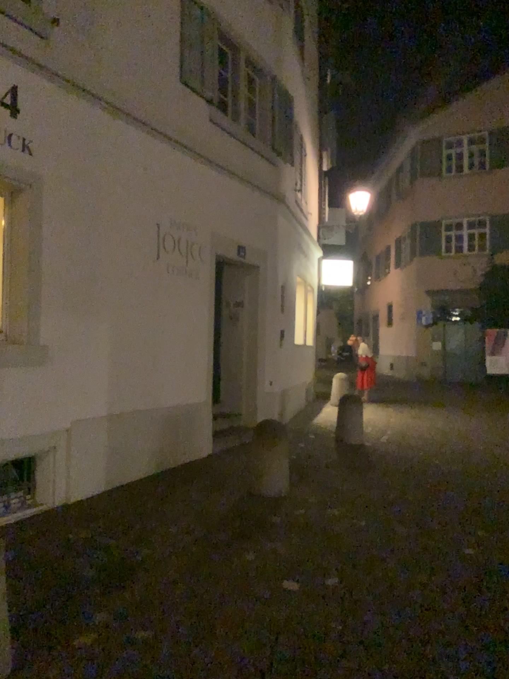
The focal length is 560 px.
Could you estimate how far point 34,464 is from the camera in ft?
14.9

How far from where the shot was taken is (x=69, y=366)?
472 centimetres

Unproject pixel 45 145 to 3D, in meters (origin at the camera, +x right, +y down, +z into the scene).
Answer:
(-1.66, -1.48, 4.47)

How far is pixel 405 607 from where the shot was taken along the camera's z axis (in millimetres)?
3205

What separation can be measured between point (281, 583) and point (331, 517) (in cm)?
132

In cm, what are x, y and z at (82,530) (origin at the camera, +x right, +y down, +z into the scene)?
(-127, 147, 415)

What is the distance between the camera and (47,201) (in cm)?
455

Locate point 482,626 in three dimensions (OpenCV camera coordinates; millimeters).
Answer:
(1240, 1589, 3039)

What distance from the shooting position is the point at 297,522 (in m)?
4.44

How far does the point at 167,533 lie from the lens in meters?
4.14

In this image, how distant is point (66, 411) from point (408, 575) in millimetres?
2931

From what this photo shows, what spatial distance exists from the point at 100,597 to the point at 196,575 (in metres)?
0.58

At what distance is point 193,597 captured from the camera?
317cm

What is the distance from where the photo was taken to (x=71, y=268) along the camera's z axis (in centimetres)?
475

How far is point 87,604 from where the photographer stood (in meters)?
3.06
